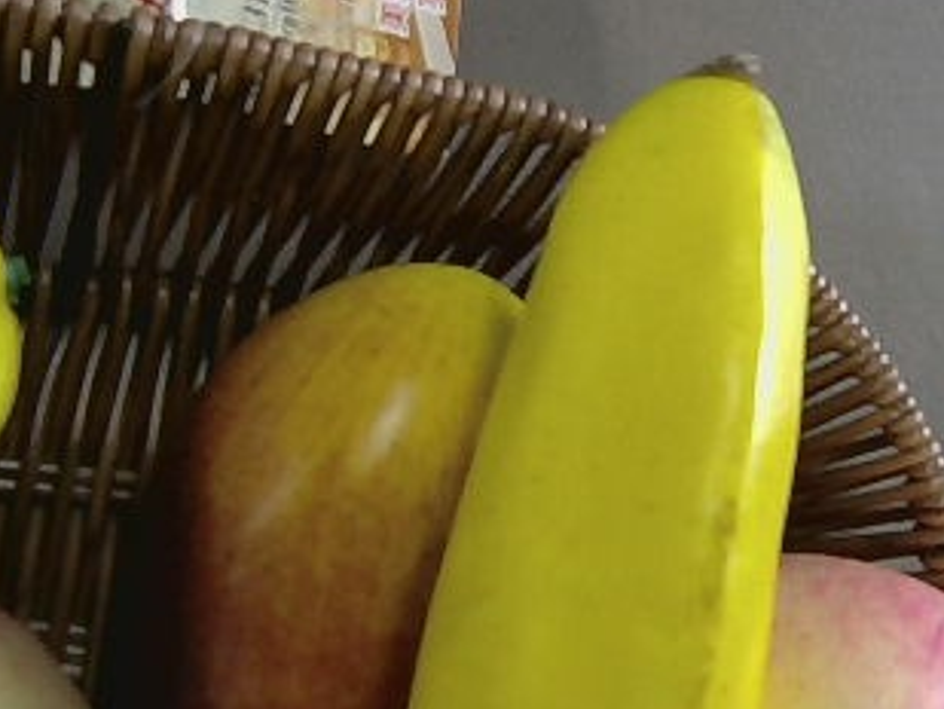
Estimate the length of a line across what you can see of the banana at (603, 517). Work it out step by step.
True span: about 3.8 cm
Opposite edges: (463, 497), (780, 544)
Apparent span = sqrt((780 - 463)^2 + (544 - 497)^2) = 320 px
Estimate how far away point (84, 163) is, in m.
0.20
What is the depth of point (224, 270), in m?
0.22
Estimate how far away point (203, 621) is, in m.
0.18
